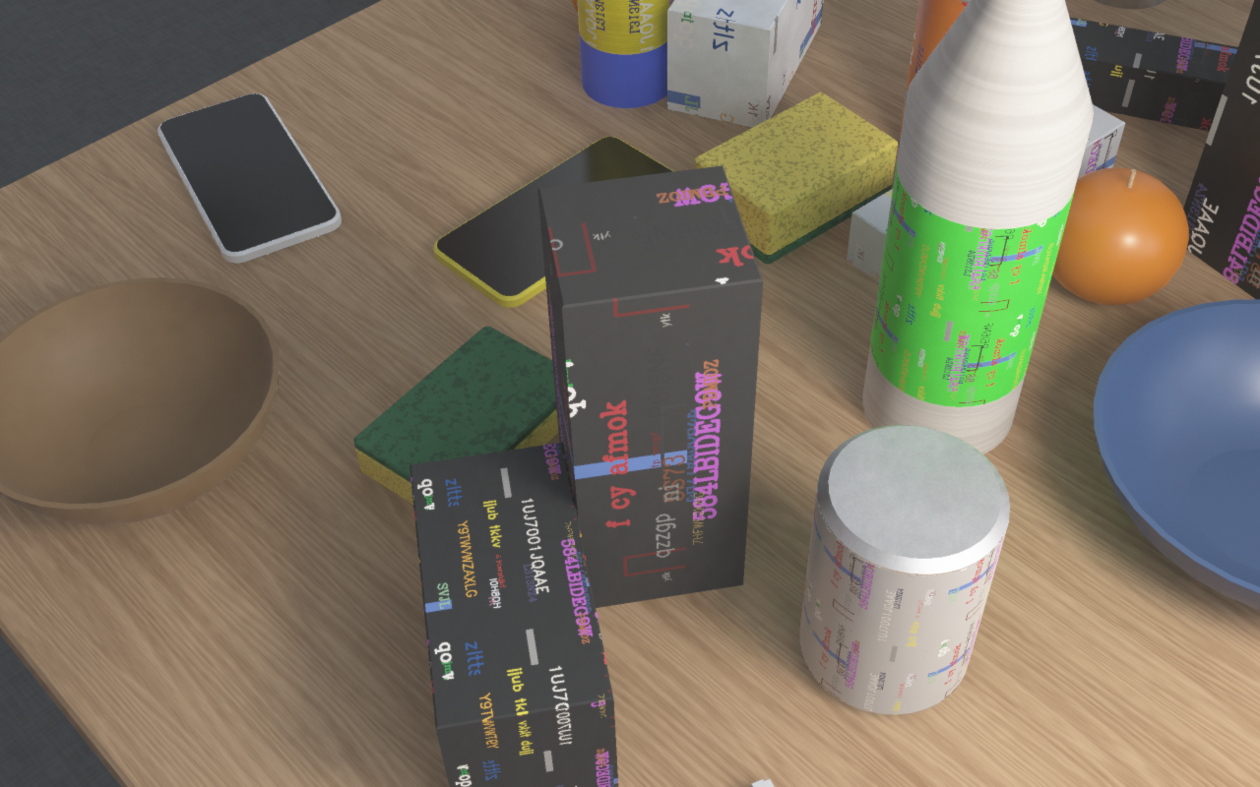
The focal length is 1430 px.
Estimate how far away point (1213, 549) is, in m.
0.66
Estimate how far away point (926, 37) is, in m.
0.80
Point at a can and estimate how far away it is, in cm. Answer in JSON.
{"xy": [900, 567], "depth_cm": 53.0}
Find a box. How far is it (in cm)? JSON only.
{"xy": [655, 376], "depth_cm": 54.3}
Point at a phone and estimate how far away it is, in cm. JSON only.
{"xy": [248, 178], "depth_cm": 85.3}
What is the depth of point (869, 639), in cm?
56.8
